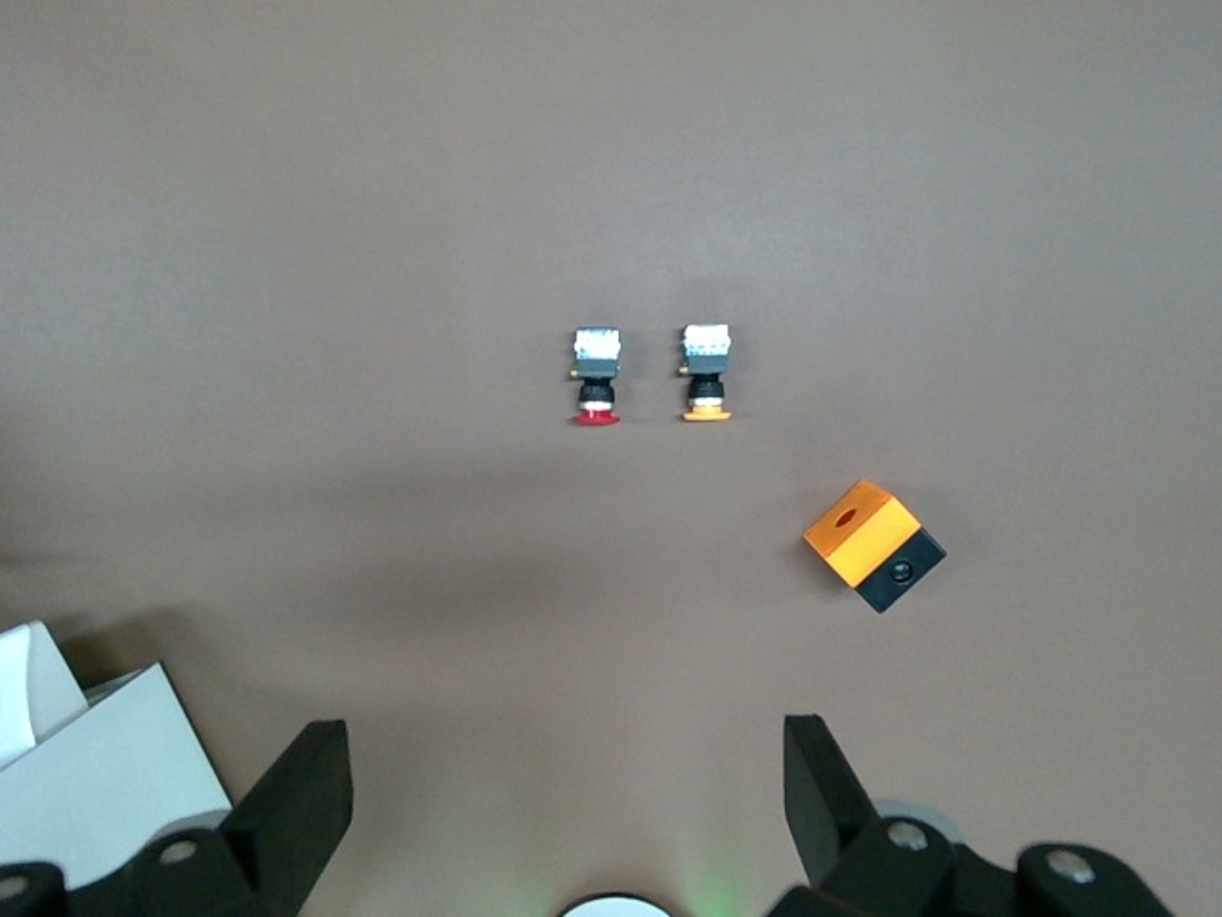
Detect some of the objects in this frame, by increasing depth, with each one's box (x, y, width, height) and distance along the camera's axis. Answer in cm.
- orange and black box: [804, 480, 141, 131]; 56.8 cm
- yellow push button switch: [804, 480, 116, 108]; 56.9 cm
- white box: [0, 642, 231, 246]; 57.7 cm

